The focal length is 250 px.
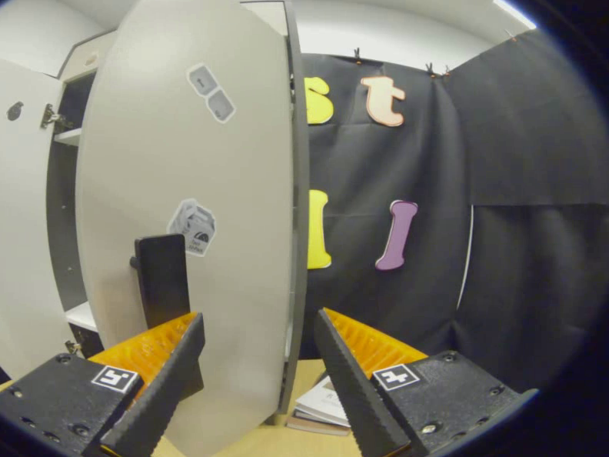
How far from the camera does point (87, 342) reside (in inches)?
15.02

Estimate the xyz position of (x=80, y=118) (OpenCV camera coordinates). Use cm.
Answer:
(-51.4, -30.4, 34.1)

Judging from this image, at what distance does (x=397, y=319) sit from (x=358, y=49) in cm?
132.8

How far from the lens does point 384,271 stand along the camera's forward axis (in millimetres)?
890

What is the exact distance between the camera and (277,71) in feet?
0.910

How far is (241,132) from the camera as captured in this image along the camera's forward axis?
0.257 m

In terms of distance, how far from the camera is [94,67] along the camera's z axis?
9.66 inches

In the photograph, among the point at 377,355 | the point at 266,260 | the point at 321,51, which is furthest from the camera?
the point at 321,51

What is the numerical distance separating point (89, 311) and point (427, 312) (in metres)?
1.167

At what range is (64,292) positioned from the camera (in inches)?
13.26

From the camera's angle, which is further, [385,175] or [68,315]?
[385,175]

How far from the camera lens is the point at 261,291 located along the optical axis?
0.984ft

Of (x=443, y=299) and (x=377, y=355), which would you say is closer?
(x=377, y=355)

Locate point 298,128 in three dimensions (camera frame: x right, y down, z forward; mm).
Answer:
(-3, -146, 298)

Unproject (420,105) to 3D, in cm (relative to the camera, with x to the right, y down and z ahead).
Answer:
(52.9, -56.9, 83.9)

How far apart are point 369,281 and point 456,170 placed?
2.034 feet

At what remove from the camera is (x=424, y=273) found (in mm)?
891

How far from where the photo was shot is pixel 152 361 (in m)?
0.077

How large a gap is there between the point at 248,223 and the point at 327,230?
1.985 ft

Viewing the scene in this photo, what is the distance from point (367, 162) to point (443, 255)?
51.4cm

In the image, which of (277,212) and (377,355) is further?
(277,212)

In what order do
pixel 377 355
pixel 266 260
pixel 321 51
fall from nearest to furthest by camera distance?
pixel 377 355, pixel 266 260, pixel 321 51

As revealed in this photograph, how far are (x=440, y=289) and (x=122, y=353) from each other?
42.15 inches
